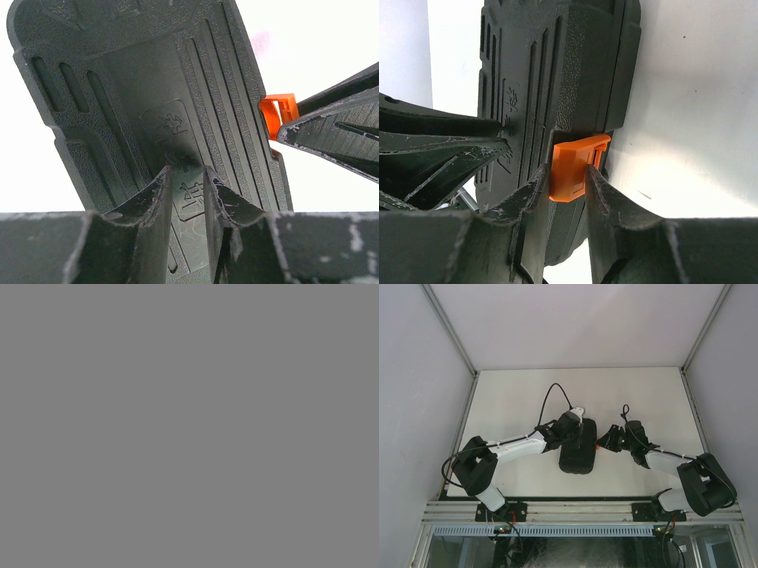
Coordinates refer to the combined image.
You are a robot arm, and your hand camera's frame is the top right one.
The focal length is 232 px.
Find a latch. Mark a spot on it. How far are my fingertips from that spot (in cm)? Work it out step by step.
Where the fingertips would meet: pixel (567, 168), depth: about 14.9 cm
Latch: pixel (571, 168), depth: about 13.4 cm
Forward = object depth - fingertip depth = 13.4 - 14.9 = -1.5 cm
Right of the fingertips: about 0.3 cm
Down from the fingertips: about -0.1 cm
Total distance = sqrt(forward^2 + right^2 + down^2) = sqrt((-1.5)^2 + 0.3^2 + (-0.1)^2) = 1.5 cm
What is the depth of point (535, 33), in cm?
15.3
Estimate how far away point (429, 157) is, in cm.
15.3
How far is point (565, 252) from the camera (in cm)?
19.8
